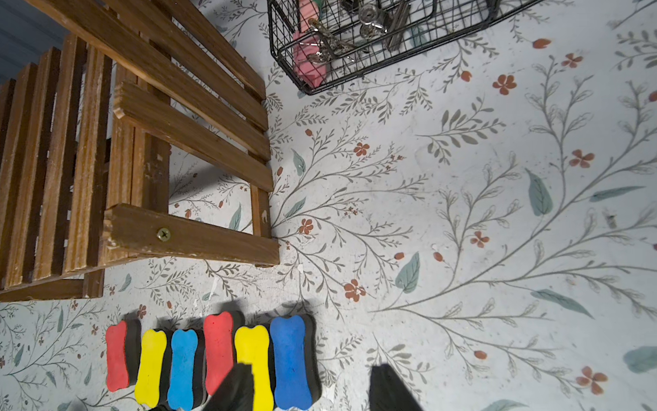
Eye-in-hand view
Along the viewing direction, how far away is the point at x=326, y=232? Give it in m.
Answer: 0.287 metres.
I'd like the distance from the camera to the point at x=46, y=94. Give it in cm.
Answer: 25.3 centimetres.
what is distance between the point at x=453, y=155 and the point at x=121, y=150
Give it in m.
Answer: 0.257 metres.
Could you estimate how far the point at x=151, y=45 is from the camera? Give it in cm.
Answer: 20.9 centimetres.
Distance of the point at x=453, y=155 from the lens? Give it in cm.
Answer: 26.0 centimetres.
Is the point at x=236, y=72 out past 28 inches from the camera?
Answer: No.
